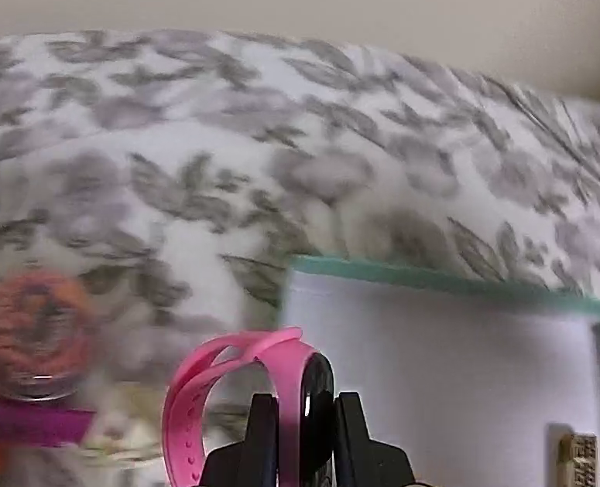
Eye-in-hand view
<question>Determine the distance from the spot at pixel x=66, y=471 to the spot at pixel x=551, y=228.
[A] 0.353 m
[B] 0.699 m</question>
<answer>[A] 0.353 m</answer>
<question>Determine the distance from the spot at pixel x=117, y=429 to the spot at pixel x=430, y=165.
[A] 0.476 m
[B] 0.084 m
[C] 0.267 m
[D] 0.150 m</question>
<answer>[C] 0.267 m</answer>
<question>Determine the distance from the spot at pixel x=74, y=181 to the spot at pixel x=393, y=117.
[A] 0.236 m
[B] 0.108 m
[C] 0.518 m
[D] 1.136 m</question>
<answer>[A] 0.236 m</answer>
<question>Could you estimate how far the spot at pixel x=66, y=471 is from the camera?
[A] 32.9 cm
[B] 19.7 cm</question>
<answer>[B] 19.7 cm</answer>
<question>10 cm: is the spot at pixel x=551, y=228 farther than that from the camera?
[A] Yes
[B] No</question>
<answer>[A] Yes</answer>
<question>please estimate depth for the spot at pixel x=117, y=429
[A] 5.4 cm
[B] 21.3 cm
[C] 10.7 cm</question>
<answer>[B] 21.3 cm</answer>
